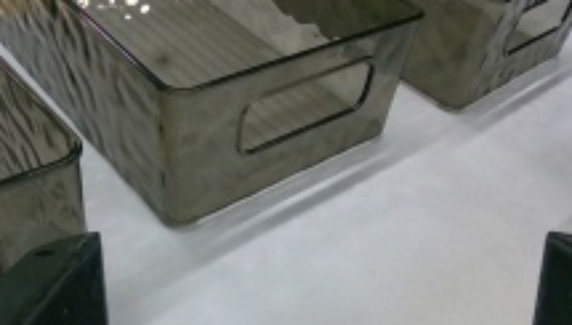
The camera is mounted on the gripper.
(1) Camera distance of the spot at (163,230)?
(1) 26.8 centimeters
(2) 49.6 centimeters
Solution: 1
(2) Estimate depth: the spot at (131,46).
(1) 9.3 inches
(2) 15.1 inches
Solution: 2
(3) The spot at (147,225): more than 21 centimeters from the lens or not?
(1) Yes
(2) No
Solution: 1
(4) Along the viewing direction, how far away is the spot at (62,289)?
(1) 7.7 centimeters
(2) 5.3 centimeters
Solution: 1
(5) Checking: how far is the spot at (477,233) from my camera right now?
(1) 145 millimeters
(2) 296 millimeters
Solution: 2
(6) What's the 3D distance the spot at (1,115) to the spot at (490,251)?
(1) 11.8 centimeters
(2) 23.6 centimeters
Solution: 2
